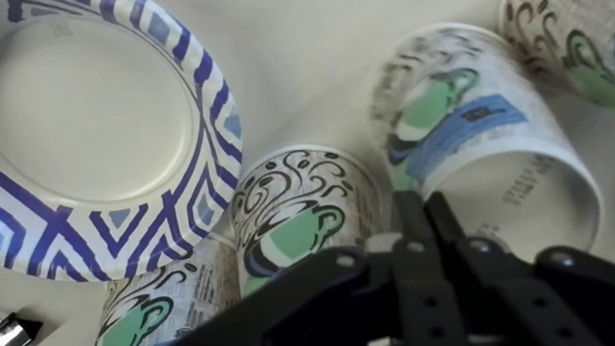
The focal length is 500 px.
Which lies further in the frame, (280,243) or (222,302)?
(222,302)

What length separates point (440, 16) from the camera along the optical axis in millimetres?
246

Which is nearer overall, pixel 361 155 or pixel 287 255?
pixel 287 255

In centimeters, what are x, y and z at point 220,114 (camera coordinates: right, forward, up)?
(-3.8, 22.3, 2.6)

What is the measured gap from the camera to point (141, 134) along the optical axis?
261mm

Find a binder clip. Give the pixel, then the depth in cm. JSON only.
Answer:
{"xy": [1, 336], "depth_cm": 30.8}

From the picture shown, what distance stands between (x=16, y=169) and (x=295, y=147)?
14.3 centimetres

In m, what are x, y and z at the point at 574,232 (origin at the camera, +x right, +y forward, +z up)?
(0.094, 0.173, -0.021)

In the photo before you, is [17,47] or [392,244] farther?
[17,47]

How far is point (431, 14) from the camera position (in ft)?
0.804

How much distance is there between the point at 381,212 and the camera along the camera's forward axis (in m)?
0.298

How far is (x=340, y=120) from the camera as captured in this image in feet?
0.886

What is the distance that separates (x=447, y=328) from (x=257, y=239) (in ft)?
0.498

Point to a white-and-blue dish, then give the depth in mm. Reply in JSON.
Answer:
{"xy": [87, 110], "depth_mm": 253}

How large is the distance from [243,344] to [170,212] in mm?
183

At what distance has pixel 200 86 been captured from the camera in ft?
0.713

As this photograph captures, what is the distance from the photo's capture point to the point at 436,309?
0.095 meters

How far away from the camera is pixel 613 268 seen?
114 mm

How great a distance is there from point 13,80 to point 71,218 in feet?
0.249
